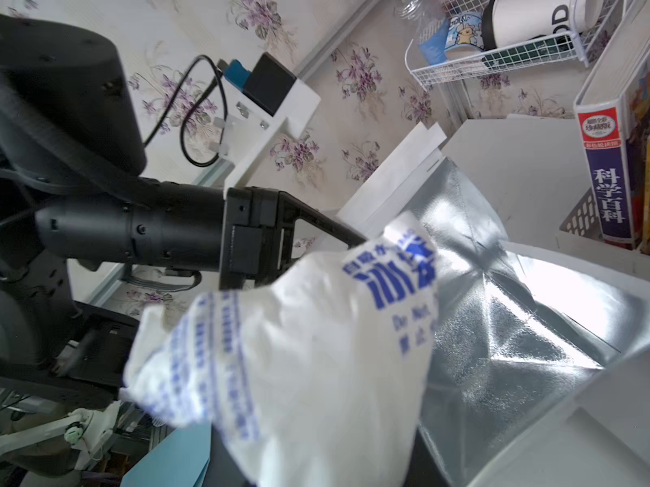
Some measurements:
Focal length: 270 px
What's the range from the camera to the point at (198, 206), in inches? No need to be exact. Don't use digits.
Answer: Seven inches.
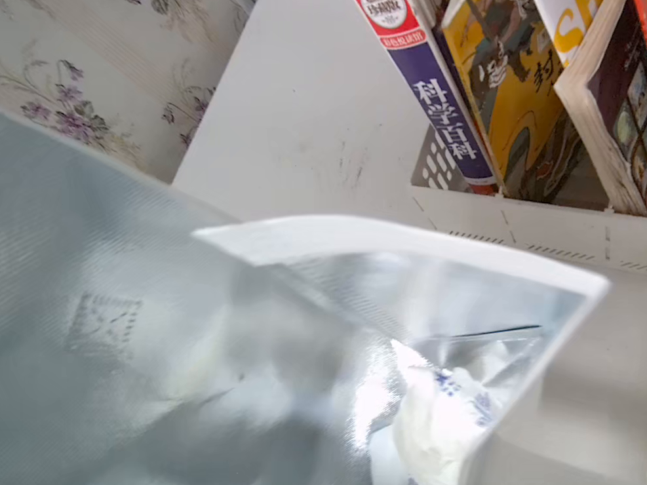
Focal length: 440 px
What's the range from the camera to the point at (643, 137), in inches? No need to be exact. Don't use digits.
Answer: Nine inches.
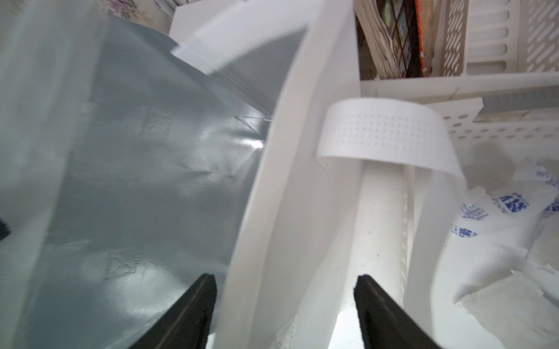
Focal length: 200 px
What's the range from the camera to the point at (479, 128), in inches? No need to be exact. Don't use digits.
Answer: Nine inches.
